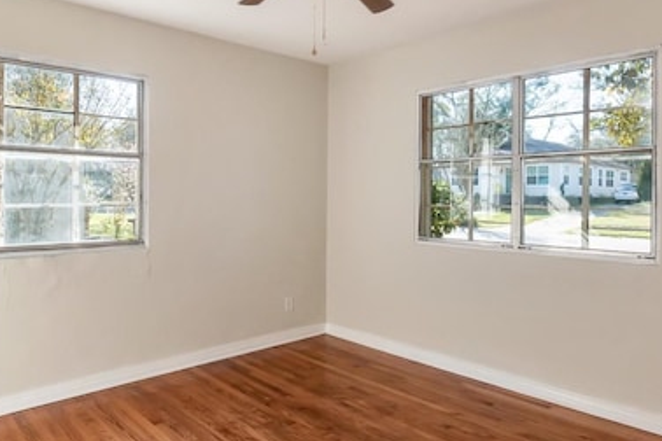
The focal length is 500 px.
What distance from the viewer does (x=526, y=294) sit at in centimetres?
346

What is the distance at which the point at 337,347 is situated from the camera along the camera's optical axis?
452cm

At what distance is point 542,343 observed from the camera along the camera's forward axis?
3.39m

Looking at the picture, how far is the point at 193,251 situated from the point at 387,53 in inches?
92.3

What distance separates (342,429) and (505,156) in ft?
7.17

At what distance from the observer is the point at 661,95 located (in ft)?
9.29

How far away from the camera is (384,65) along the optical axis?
4.34 meters

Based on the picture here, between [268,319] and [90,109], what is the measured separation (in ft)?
7.40

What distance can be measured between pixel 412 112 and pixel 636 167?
1741 millimetres

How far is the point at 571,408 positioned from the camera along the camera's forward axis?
10.6 feet

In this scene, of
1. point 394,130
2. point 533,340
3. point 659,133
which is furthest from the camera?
point 394,130

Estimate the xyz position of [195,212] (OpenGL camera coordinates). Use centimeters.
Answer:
(-108, 7, -400)

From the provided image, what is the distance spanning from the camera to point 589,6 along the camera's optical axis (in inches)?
122

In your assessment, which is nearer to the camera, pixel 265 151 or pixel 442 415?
pixel 442 415

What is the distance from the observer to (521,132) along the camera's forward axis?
352 centimetres

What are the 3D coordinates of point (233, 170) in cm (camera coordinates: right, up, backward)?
(-82, 43, -422)

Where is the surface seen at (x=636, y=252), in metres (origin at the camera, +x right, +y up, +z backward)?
(1.84, -0.19, -3.00)

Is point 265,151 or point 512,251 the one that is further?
point 265,151

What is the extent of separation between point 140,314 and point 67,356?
1.78 ft

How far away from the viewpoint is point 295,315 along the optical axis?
15.5ft

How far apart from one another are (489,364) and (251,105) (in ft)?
9.31

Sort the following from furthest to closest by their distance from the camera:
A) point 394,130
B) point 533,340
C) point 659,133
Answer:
1. point 394,130
2. point 533,340
3. point 659,133

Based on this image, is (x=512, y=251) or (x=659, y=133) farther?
(x=512, y=251)
